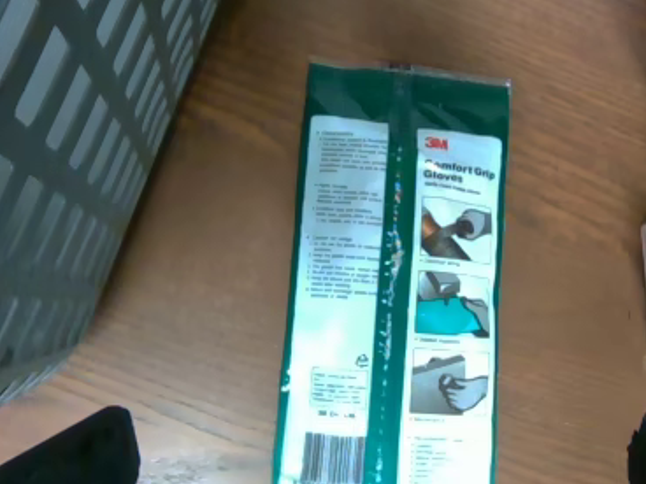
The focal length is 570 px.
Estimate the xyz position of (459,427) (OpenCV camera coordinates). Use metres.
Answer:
(0.083, 0.112, 0.338)

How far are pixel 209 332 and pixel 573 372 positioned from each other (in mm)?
237

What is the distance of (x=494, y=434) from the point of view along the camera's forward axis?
0.345 meters

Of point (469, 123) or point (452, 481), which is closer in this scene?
point (452, 481)

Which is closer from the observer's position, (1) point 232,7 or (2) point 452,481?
(2) point 452,481

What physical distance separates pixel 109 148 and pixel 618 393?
34.1 centimetres

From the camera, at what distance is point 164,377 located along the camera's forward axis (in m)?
0.347

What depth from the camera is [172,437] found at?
342 millimetres

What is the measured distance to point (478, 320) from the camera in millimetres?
350

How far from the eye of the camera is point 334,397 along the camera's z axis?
1.107 feet

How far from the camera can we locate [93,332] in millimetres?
348

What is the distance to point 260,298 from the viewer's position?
35.8cm

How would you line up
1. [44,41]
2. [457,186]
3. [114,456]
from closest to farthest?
1. [114,456]
2. [44,41]
3. [457,186]

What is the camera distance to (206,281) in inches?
14.10

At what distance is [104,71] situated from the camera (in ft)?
0.645

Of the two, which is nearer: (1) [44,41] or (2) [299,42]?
(1) [44,41]

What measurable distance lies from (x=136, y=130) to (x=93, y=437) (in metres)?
0.197

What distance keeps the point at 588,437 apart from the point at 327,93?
0.286m

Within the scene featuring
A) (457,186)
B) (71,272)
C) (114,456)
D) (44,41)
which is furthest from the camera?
(457,186)

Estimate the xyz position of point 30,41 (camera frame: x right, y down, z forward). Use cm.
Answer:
(-6.9, -4.8, 14.2)

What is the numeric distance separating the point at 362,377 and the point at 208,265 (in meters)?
0.117

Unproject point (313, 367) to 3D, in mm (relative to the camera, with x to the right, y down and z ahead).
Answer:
(-5, 75, 342)

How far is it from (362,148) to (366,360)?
13.4cm
